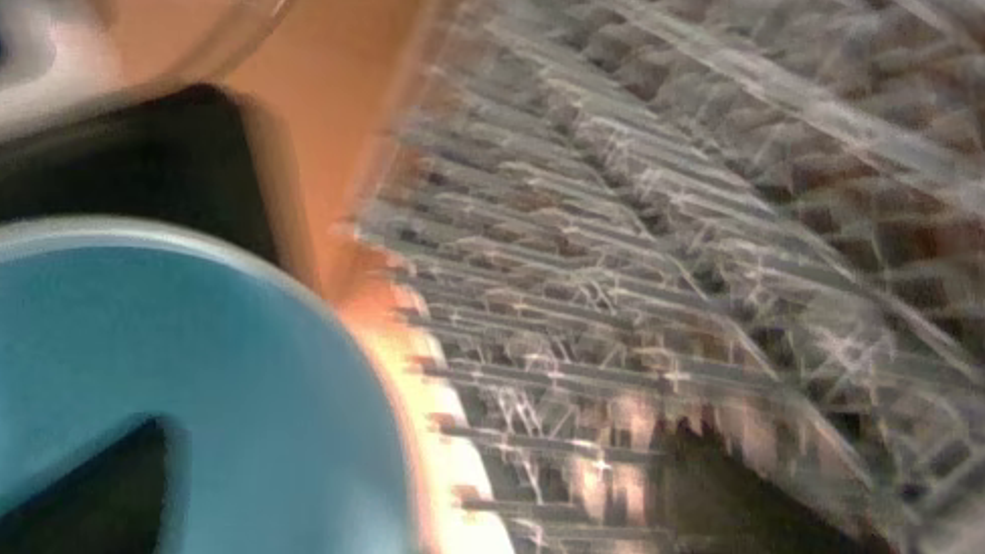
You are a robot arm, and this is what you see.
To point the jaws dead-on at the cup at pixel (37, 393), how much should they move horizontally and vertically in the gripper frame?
Left: 87 millimetres, then down: 30 millimetres.
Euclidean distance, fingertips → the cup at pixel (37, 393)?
Approx. 103 millimetres.
